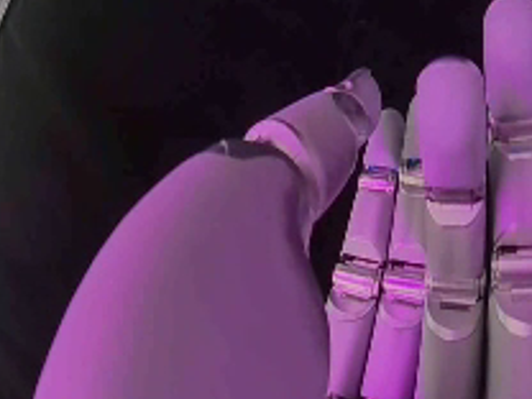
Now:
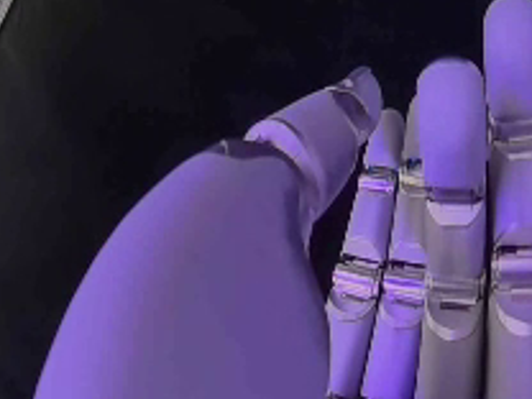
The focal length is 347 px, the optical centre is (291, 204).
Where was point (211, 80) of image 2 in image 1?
[221, 49]
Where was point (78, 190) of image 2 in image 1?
[91, 167]
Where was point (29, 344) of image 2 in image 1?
[47, 324]
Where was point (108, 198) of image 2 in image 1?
[122, 172]
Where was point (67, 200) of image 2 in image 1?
[81, 179]
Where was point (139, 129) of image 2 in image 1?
[150, 102]
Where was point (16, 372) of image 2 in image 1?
[35, 353]
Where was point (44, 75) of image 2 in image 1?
[52, 57]
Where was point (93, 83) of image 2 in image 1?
[102, 60]
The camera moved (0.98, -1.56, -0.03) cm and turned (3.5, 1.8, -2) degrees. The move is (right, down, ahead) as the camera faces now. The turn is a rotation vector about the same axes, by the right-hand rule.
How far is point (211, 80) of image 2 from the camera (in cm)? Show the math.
Match in image 1: (221, 49)
Lens distortion: too large to triangulate
Depth by eye: about 74.8 cm
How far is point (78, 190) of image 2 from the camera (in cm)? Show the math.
Match in image 1: (91, 167)
Lens distortion: too large to triangulate
Depth by eye: about 78.7 cm
